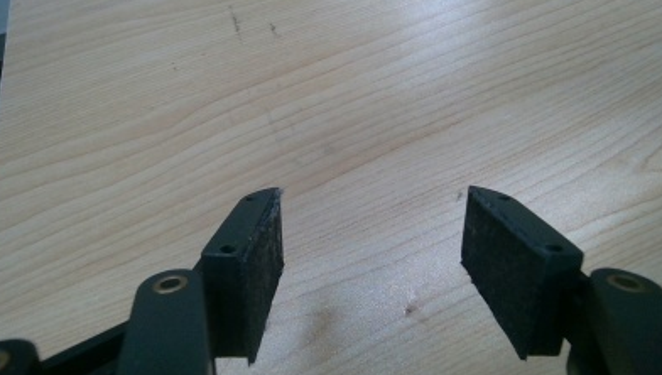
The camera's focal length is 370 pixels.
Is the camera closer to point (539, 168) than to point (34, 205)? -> Yes
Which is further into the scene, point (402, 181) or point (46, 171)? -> point (46, 171)
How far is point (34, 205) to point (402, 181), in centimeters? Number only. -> 18.0
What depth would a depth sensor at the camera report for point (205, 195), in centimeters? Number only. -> 17.3
